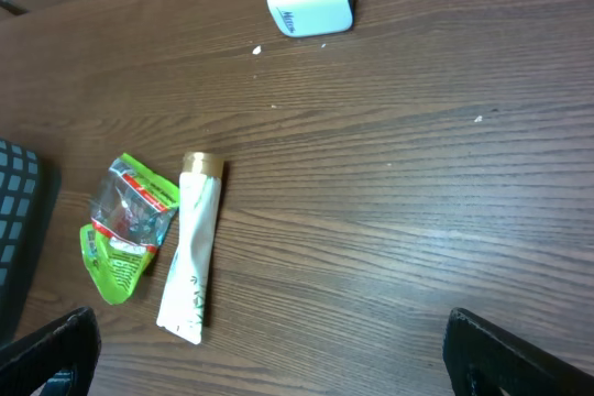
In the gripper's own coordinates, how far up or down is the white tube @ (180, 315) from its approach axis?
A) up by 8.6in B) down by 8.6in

B

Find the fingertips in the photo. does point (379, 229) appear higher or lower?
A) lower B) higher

B

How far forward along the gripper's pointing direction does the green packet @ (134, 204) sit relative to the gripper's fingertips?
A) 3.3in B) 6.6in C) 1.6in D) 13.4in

D

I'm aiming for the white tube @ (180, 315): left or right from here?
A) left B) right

A

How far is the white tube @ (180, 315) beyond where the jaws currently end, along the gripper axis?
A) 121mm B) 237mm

B

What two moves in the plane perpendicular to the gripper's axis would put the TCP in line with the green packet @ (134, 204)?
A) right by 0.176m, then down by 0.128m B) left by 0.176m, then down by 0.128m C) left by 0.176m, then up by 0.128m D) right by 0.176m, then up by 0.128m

B

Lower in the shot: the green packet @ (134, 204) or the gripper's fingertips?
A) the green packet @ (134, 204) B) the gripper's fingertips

B

